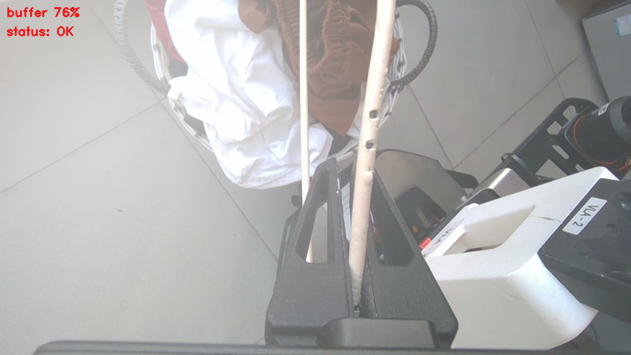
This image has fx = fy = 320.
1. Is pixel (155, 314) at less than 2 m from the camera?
Yes.
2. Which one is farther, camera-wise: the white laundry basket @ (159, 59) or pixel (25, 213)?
pixel (25, 213)
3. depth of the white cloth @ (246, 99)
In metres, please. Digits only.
0.394
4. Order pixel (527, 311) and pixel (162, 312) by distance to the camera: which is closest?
pixel (527, 311)
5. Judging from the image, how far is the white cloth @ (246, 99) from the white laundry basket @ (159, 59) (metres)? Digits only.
0.129
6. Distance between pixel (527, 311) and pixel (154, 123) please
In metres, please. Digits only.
0.730
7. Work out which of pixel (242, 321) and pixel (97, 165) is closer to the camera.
pixel (97, 165)
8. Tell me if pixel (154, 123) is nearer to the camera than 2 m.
Yes.
